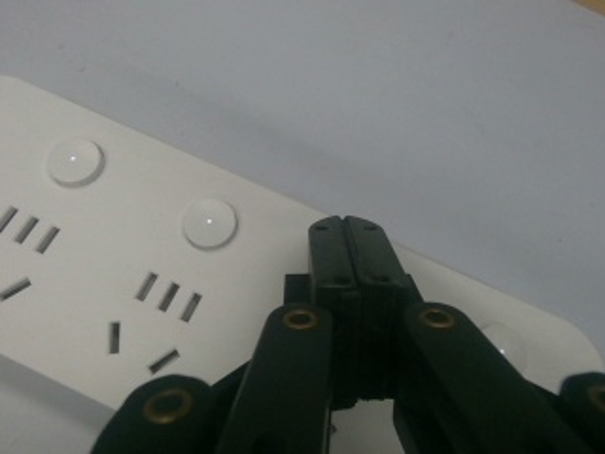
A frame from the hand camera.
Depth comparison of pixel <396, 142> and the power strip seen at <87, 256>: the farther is pixel <396, 142>.
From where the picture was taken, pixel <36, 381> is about 0.120 meters away.
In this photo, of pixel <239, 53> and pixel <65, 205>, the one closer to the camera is pixel <65, 205>.
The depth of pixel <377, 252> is 0.084 meters.
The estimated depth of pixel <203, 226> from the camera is 0.109 meters.
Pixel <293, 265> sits 0.108 meters from the camera.
